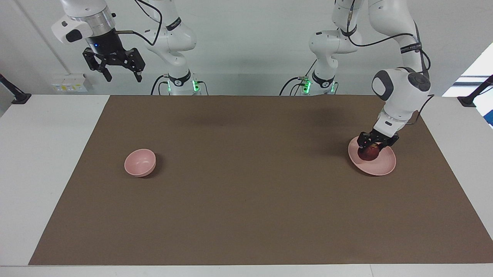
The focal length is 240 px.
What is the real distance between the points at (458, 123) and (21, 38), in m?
2.697
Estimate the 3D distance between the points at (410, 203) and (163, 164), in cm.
99.6
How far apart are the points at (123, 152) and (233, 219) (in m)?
0.563
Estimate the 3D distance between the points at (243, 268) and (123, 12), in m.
1.621
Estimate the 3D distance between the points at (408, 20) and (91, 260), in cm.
128.5
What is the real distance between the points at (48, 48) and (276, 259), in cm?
205.0
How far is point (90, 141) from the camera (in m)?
1.054
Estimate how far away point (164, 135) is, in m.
1.083
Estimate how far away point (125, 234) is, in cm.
82.7
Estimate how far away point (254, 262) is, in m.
0.782
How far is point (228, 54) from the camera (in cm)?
177.3
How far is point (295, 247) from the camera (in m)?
0.809
